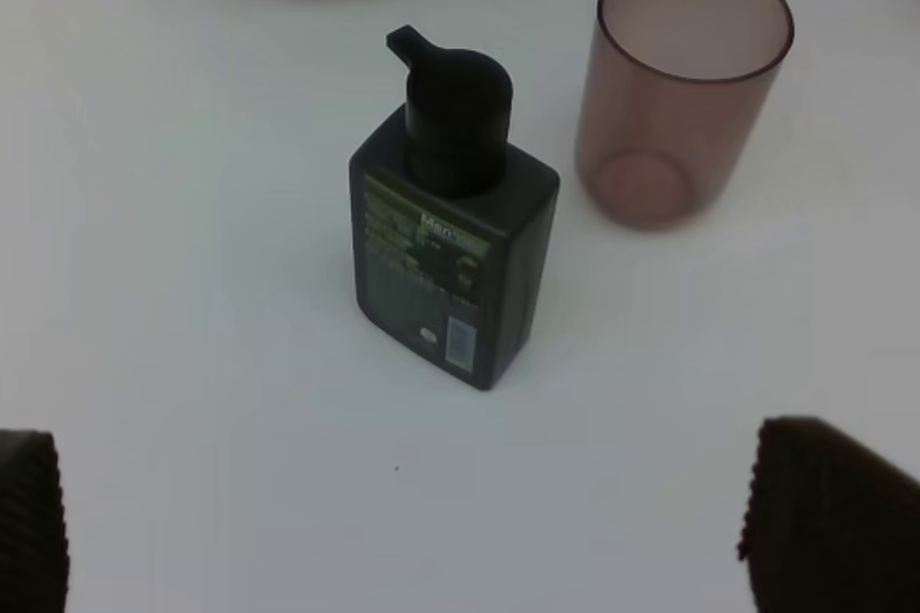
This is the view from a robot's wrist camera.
Q1. Please tell me the depth of the dark green bottle located at (453, 229) as seen from the camera.
A1. Approx. 32.7 cm.

Q2. Is the dark green bottle located at (453, 229) on the left or right of the gripper as seen in the photo?
A2. Right.

